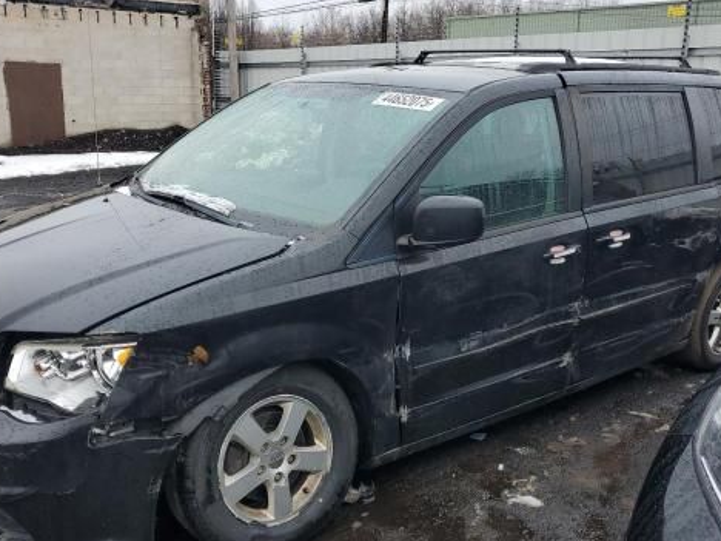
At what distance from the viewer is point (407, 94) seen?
11.5ft

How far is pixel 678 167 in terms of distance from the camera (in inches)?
172

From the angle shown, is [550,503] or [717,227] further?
[717,227]

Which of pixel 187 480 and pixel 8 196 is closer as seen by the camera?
pixel 187 480

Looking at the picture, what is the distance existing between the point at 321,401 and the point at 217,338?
1.72 ft

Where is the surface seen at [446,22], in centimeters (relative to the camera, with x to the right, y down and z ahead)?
(341, -991, 3130)

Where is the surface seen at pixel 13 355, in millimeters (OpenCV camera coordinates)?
(-1108, 270, 2436)

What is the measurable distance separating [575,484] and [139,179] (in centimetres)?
261

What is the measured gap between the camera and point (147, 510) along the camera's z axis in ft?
8.31

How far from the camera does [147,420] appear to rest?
96.9 inches

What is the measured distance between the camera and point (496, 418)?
3.64m

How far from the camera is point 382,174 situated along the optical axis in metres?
3.12

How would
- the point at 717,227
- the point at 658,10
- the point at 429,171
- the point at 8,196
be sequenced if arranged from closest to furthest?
the point at 429,171, the point at 717,227, the point at 8,196, the point at 658,10

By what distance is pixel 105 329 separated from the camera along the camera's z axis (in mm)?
2409

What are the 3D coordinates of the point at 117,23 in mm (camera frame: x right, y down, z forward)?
(-6495, -6588, 20757)

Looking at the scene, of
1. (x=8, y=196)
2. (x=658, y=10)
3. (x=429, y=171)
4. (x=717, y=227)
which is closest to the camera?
(x=429, y=171)

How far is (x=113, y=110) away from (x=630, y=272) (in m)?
19.5

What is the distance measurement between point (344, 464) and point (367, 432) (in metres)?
0.16

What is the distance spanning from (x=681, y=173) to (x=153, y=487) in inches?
132

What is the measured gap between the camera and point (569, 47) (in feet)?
49.0

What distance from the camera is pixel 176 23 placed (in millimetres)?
21886

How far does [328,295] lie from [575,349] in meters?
1.58

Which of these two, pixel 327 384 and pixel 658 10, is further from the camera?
pixel 658 10
